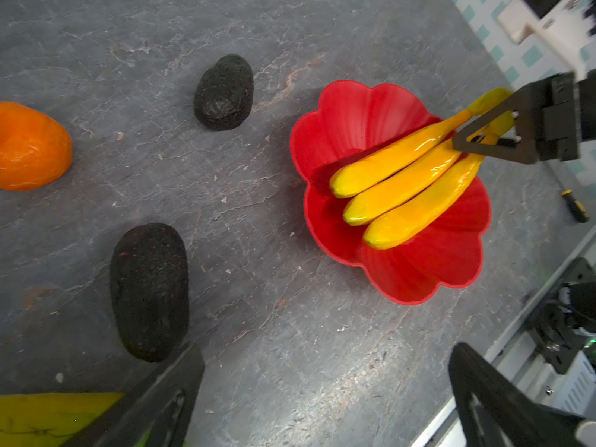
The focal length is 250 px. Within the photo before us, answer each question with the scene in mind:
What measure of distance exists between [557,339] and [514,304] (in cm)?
5.6

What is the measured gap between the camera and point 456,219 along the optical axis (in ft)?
0.97

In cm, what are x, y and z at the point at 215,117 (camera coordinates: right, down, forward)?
(-7.8, -9.6, 24.8)

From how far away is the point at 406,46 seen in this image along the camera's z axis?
0.43 metres

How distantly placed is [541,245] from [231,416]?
478 mm

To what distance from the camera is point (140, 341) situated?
17.9 cm

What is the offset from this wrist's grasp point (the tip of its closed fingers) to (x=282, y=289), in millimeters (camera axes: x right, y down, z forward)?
(-23, 12, 155)

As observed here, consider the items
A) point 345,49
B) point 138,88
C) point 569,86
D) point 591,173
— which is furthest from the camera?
point 591,173

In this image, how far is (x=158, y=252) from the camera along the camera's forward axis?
193 millimetres

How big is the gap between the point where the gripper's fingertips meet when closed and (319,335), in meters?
0.16

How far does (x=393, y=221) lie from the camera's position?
24.6 centimetres

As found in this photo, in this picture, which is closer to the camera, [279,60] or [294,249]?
[294,249]

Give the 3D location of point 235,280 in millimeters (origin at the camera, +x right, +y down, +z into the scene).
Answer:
(-56, 50, 243)

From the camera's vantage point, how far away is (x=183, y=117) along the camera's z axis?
28.2 centimetres

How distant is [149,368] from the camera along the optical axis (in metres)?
0.21

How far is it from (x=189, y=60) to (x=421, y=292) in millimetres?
355

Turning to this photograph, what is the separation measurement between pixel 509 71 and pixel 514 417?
753 mm

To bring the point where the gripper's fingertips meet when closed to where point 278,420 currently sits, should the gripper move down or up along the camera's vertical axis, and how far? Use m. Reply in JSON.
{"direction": "down", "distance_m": 0.106}

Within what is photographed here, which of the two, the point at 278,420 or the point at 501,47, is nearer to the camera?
the point at 278,420

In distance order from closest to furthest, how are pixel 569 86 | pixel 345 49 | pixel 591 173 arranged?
pixel 569 86
pixel 345 49
pixel 591 173

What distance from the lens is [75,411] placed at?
172 mm

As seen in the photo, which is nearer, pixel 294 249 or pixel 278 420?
pixel 278 420

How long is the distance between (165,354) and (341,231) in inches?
7.06

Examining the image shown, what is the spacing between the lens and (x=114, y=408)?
2.72 inches

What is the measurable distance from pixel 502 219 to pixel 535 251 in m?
0.07

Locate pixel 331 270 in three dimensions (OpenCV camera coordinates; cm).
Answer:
(3.7, 4.7, 26.8)

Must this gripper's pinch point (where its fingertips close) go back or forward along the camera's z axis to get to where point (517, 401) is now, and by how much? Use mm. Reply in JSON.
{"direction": "back", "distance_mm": 34}
